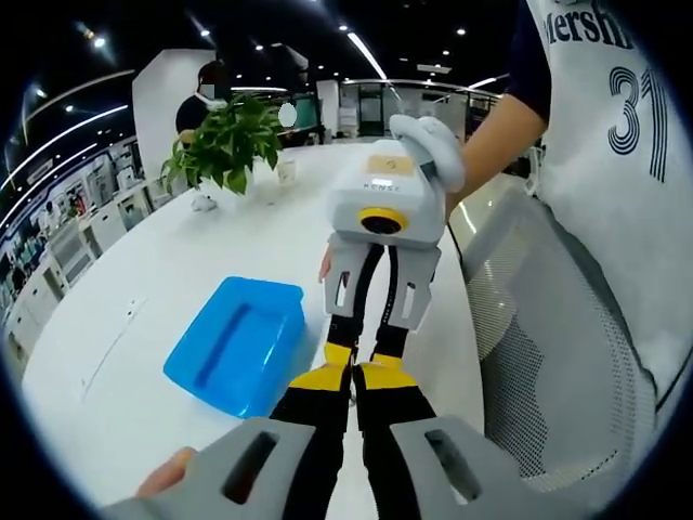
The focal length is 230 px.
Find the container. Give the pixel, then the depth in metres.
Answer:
(235, 345), 0.257 metres

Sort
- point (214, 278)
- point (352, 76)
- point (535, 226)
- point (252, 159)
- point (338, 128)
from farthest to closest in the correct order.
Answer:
point (338, 128) > point (352, 76) > point (252, 159) > point (214, 278) > point (535, 226)

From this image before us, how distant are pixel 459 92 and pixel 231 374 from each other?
6.781 meters

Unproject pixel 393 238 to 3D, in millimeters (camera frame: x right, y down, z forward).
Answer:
(29, -15, 154)

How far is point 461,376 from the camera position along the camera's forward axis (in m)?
0.215

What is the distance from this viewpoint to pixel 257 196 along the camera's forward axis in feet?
2.304

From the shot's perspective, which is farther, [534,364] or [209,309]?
[209,309]

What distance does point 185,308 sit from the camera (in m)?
0.309

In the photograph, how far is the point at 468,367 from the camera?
0.730ft

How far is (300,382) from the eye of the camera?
85mm

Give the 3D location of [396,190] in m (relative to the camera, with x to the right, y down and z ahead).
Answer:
(0.023, -0.036, 0.109)

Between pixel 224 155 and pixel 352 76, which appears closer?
pixel 224 155

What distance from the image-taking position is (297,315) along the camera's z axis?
0.261 metres

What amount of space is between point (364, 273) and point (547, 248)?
25.2cm

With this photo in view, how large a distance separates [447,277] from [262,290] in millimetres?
284

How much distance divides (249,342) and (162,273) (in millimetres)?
328

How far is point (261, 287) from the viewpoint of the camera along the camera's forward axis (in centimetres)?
28.5

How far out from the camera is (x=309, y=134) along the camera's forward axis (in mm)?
1732

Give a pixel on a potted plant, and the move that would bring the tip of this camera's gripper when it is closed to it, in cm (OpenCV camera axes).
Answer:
(225, 140), offset (-30.9, -35.4, 32.6)
